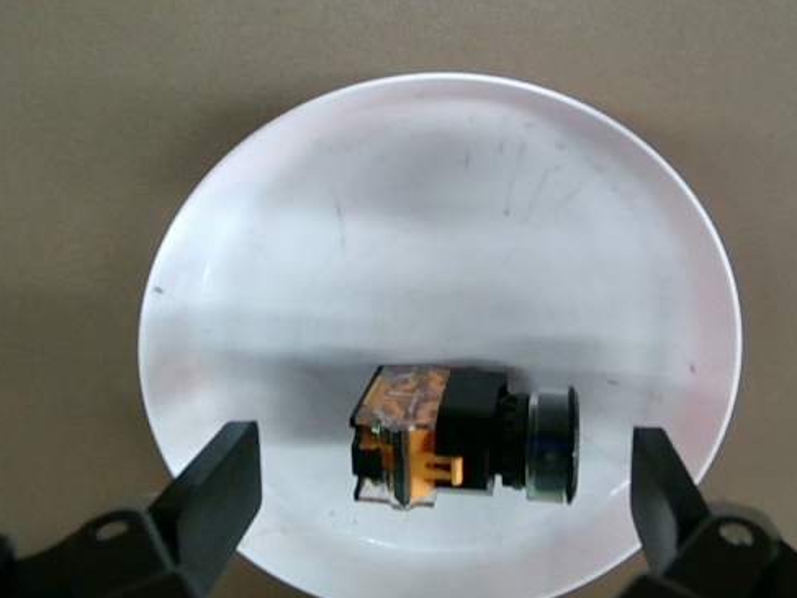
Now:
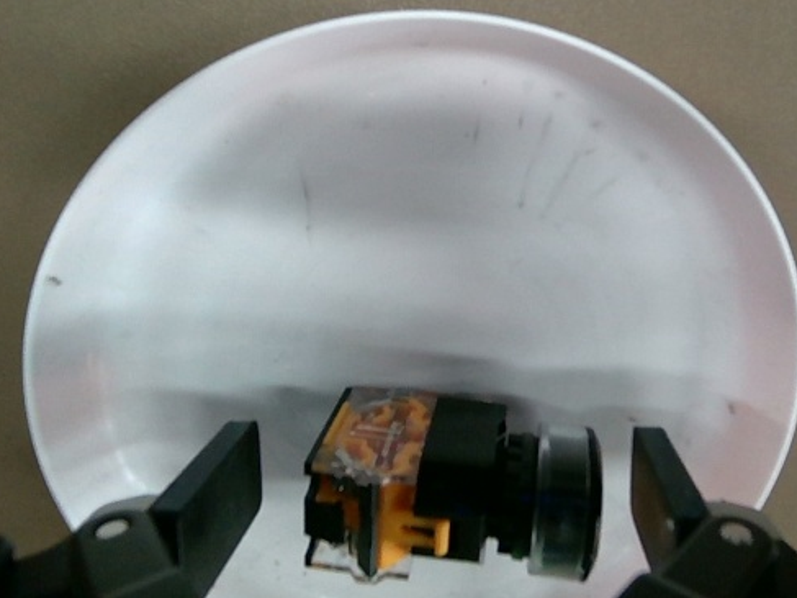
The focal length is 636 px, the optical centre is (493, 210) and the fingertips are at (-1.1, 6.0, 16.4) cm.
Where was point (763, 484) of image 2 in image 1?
[719, 427]
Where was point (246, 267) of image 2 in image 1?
[297, 273]
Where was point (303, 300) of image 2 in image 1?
[342, 295]
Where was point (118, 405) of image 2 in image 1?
[206, 383]
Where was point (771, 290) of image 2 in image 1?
[709, 270]
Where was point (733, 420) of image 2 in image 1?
[693, 377]
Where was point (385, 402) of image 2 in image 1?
[410, 375]
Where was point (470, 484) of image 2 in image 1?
[476, 429]
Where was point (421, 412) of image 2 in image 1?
[438, 380]
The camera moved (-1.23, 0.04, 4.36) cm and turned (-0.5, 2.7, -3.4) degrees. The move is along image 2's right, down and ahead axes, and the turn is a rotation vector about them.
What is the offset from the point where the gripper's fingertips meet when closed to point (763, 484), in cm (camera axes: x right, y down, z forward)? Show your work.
Match in image 1: (719, 427)
Lens distortion: small
With the camera's turn undone = (719, 427) rotated by (0.5, -2.7, 3.4) degrees = (672, 430)
Disparity in x = 672 − 763 = -91 px
Pixels from centre = 672 − 493 = 179 px
Depth = (focal length × move right − pixels from centre × move ahead) / disparity = (636 × (-1.23) − 179 × 4.36) / (-91) = (-782.28 − 780.44) / (-91) = -1562.72 / (-91) = 17.2 cm
Right of the camera = (x − centre x) × depth / focal length = (763 − 493) × 17.2 / 636 = 7.3 cm
Down from the camera = (y − centre y) × depth / focal length = (484 − 210) × 17.2 / 636 = 7.4 cm
Offset = (right, down, depth) − fingertips = (7.3, 7.4, 17.2) − (-1.1, 6.0, 16.4) = (8.4, 1.4, 0.8) cm
Between the fingers? no
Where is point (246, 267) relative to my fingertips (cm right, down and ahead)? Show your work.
Match in image 1: (297, 273)
Lens distortion: small
With the camera's turn undone = (297, 273) rotated by (0.5, -2.7, 3.4) degrees = (261, 256)
Disparity in x = 261 − 246 = 15 px
Pixels from centre = 261 − 493 = -232 px
Depth = (focal length × move right − pixels from centre × move ahead) / disparity = (636 × (-1.23) − (-232) × 4.36) / 15 = (-782.28 − (-1011.52)) / 15 = 229.24 / 15 = 15.3 cm
Right of the camera = (x − centre x) × depth / focal length = (246 − 493) × 15.3 / 636 = -5.9 cm
Down from the camera = (y − centre y) × depth / focal length = (267 − 210) × 15.3 / 636 = 1.4 cm
Offset = (right, down, depth) − fingertips = (-5.9, 1.4, 15.3) − (-1.1, 6.0, 16.4) = (-4.8, -4.6, -1.1) cm
Between the fingers? no
